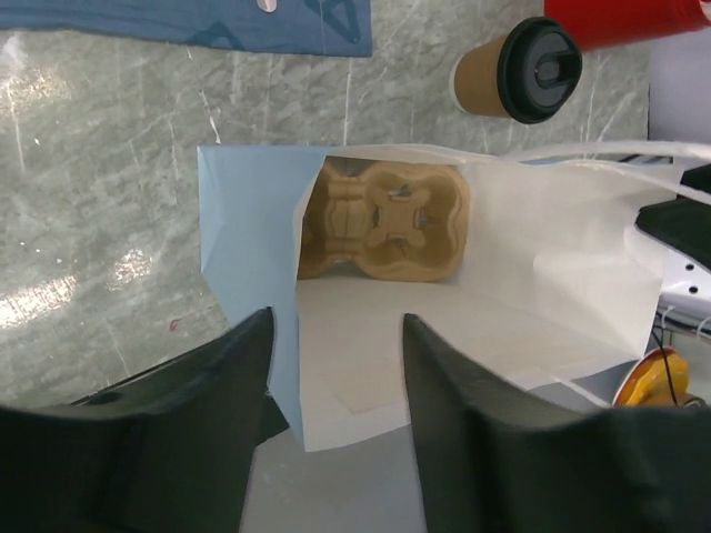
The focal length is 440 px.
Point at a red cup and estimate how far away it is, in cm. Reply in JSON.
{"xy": [598, 22], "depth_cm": 45.6}
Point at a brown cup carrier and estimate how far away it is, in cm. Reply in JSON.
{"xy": [393, 219], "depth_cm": 38.8}
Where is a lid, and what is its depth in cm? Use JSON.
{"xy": [539, 60], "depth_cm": 37.6}
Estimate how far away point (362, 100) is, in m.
0.42
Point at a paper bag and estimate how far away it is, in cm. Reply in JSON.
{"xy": [549, 302], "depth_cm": 30.2}
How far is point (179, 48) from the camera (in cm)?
33.8
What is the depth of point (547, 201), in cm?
29.0
